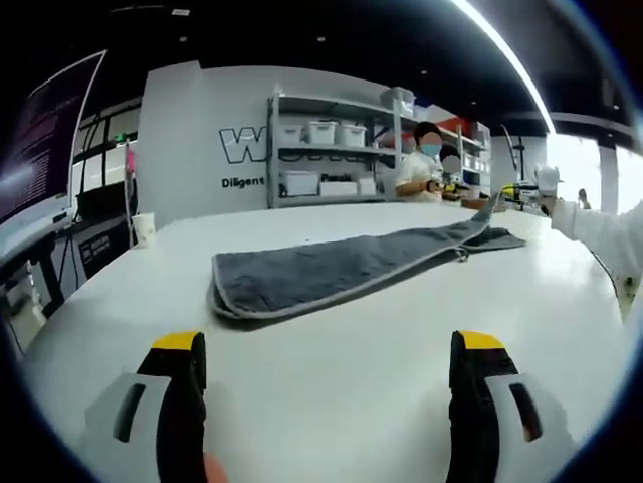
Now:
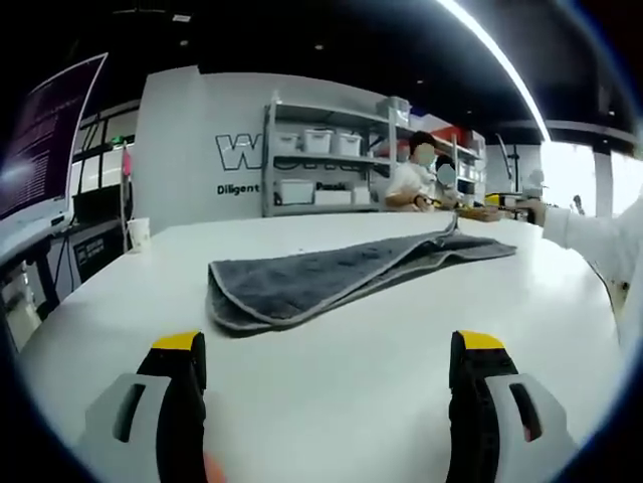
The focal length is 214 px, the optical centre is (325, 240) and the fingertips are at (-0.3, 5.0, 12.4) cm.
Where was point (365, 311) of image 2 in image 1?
[370, 303]
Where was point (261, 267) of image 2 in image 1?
[266, 258]
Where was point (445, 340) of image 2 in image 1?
[447, 338]
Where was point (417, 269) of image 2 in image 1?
[424, 260]
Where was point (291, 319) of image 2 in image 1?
[295, 311]
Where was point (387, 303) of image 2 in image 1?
[393, 295]
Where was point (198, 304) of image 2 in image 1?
[200, 296]
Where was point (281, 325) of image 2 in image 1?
[284, 318]
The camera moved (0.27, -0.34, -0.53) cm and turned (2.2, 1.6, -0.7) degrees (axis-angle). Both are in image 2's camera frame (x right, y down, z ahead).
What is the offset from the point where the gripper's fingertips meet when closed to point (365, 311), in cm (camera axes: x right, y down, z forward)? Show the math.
In image 1: (370, 303)
Lens distortion: small
With the camera's turn undone = (370, 303) rotated by (-2.2, -1.6, 0.7) degrees = (363, 312)
Parallax in x = 363 − 365 = -2 px, too small to triangulate
Estimated depth ≈ 22.5 cm
Right of the camera ≈ 4.4 cm
Down from the camera ≈ 7.8 cm
Offset = (right, down, depth) − fingertips = (4.4, 7.8, 22.5) − (-0.3, 5.0, 12.4) = (4.7, 2.8, 10.1) cm
Would the fingertips close on that exact spot? no
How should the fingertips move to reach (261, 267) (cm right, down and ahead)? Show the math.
In image 1: (266, 258)
Lens distortion: small
With the camera's turn undone = (266, 258) rotated by (-2.2, -1.6, 0.7) degrees = (259, 266)
Parallax in x = 259 − 261 = -2 px, too small to triangulate
Estimated depth ≈ 28.7 cm
Right of the camera ≈ -8.9 cm
Down from the camera ≈ 3.7 cm
Offset = (right, down, depth) − fingertips = (-8.9, 3.7, 28.7) − (-0.3, 5.0, 12.4) = (-8.6, -1.3, 16.3) cm
Would the fingertips close on that exact spot? no
